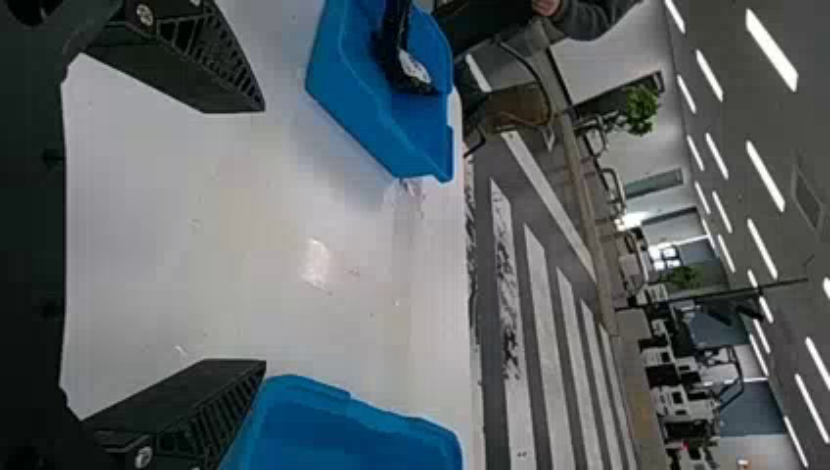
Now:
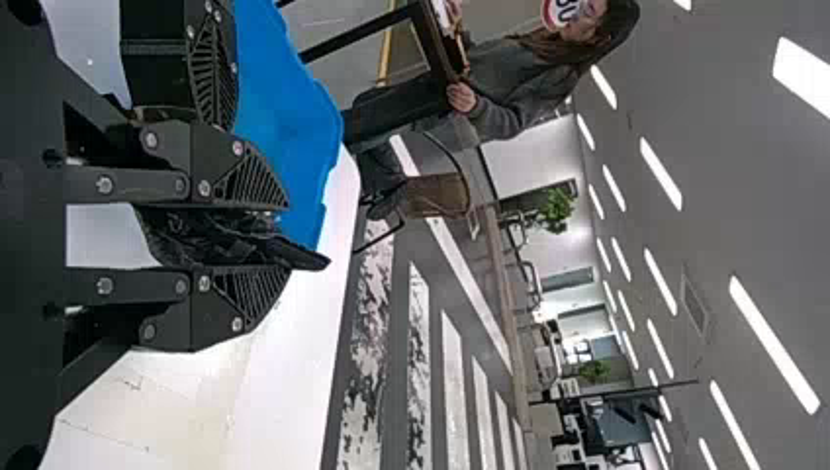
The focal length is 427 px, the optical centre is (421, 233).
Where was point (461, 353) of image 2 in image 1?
[545, 264]
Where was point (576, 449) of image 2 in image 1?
[665, 351]
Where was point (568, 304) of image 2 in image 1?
[654, 210]
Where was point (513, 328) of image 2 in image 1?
[596, 237]
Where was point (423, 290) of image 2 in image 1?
[505, 206]
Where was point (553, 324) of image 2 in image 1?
[637, 231]
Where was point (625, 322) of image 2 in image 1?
[720, 223]
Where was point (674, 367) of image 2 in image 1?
[778, 266]
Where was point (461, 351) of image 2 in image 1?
[545, 262]
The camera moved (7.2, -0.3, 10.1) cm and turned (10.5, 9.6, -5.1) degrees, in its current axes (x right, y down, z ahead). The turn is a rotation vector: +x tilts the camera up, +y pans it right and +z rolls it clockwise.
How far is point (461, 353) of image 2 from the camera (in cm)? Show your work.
Same point in image 1: (545, 264)
Lens distortion: small
Without the rotation = (545, 264) rotated by (-10.5, -9.6, 5.1) degrees = (466, 350)
Shift in x = 466 − 461 = 5 px, too small to triangulate
Estimated depth ≈ 424.9 cm
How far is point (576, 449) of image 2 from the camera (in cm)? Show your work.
Same point in image 1: (665, 351)
Lens distortion: small
Without the rotation = (665, 351) rotated by (-10.5, -9.6, 5.1) degrees = (577, 446)
Shift in y = 446 − 449 = -3 px, too small to triangulate
Estimated depth ≈ 836.6 cm
